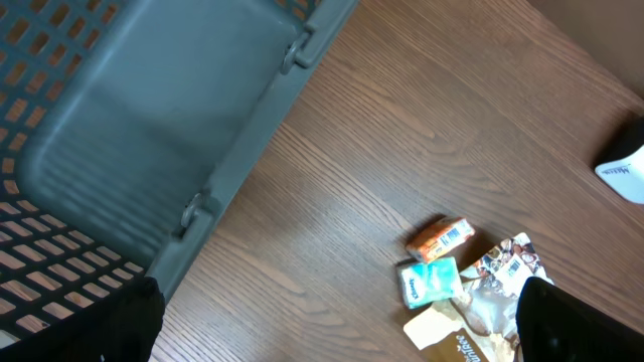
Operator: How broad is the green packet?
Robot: 1.9 inches
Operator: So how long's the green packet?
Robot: 3.1 inches
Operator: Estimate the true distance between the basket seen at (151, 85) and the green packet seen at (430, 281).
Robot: 17.1 inches
